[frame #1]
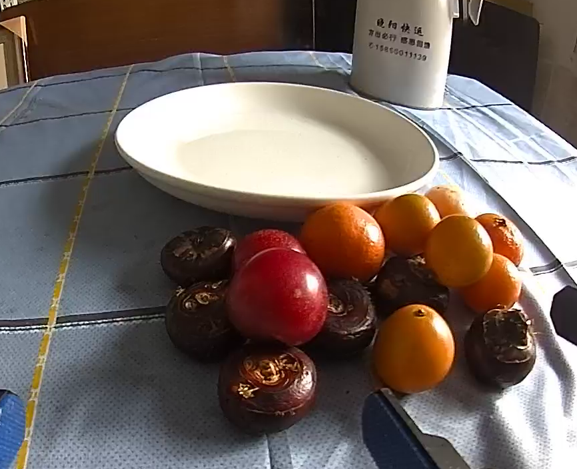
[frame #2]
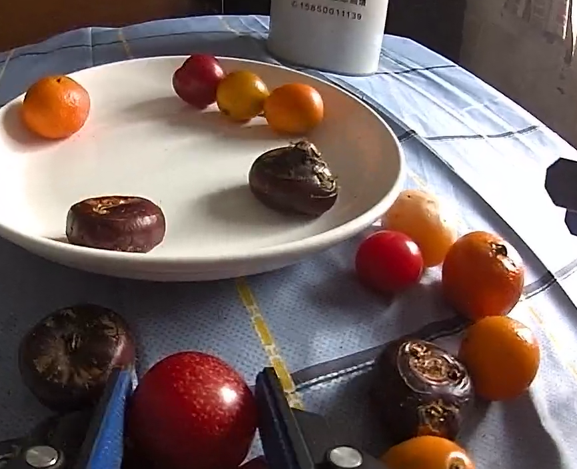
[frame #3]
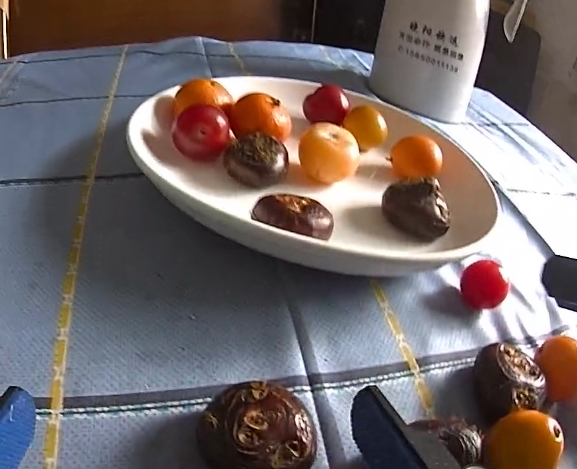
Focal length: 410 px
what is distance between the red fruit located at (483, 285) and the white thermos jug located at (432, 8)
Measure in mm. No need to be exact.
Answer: ~363 millimeters
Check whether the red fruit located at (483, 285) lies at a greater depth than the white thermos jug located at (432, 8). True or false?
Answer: False
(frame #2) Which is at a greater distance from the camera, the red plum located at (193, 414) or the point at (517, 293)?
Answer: The point at (517, 293)
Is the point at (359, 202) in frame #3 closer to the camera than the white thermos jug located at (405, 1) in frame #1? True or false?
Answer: True
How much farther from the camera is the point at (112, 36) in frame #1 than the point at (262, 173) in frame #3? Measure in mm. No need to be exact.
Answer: 797 millimeters
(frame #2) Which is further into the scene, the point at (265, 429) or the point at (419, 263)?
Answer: The point at (419, 263)
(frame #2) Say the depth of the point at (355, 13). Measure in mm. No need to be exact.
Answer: ~405 millimeters
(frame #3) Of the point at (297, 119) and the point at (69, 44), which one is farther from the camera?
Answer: The point at (69, 44)
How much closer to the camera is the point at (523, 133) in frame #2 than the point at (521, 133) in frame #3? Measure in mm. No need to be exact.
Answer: 113 millimeters
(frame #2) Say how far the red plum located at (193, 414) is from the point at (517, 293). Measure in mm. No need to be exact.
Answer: ~157 millimeters
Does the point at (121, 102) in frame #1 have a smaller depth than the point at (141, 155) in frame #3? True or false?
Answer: False
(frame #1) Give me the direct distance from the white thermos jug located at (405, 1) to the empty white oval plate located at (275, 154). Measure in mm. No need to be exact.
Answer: ~309 millimeters
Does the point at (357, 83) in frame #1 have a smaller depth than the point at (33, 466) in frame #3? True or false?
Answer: False
